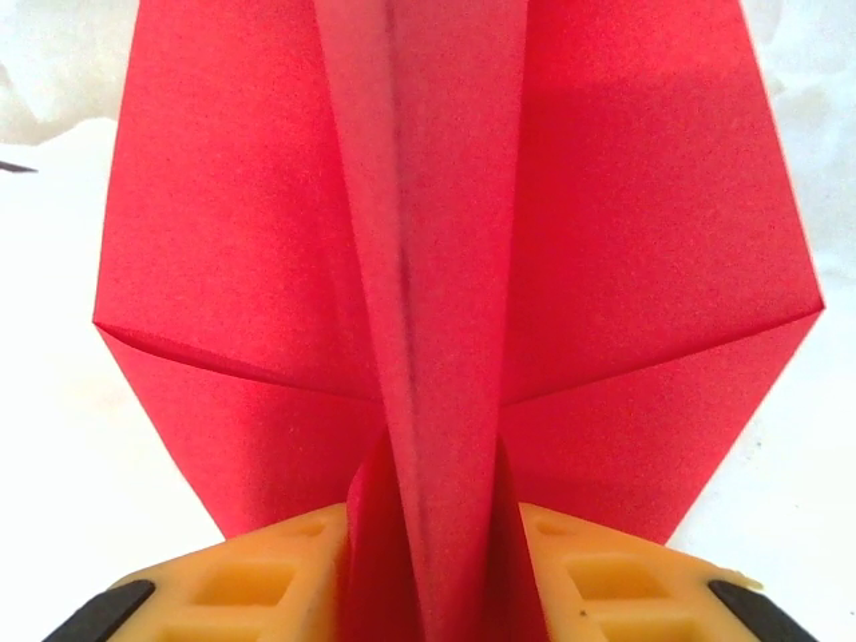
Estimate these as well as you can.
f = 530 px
From what the wrist cam shows, up or down to be dead-on the red paper at [578, 201]? Return JSON. -> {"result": "up"}
The red paper at [578, 201], left or right of the fingertips, and how much? Report lengths in mm. Return JSON. Positive means right. -> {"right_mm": 23}
Give me the depth of the red paper at [578, 201]. Report lengths in mm. Return JSON. -> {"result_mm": 83}
